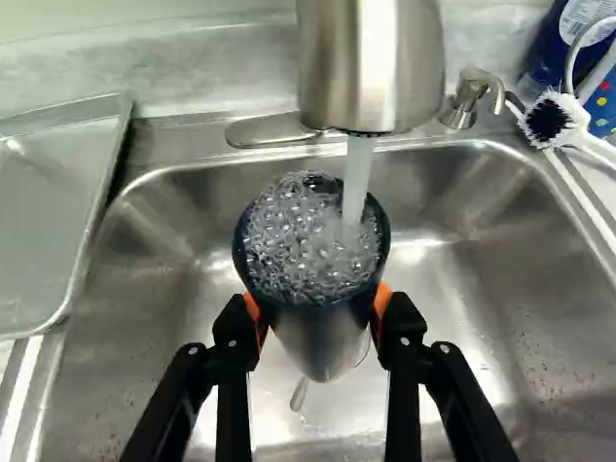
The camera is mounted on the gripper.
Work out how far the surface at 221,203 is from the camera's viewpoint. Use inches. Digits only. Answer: 14.0
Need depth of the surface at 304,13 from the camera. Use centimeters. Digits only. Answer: 7.4
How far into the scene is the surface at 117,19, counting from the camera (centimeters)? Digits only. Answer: 29.0
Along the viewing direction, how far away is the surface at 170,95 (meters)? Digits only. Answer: 0.348
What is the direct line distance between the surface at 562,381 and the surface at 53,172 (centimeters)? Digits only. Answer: 69.5
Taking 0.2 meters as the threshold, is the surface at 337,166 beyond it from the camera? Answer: Yes
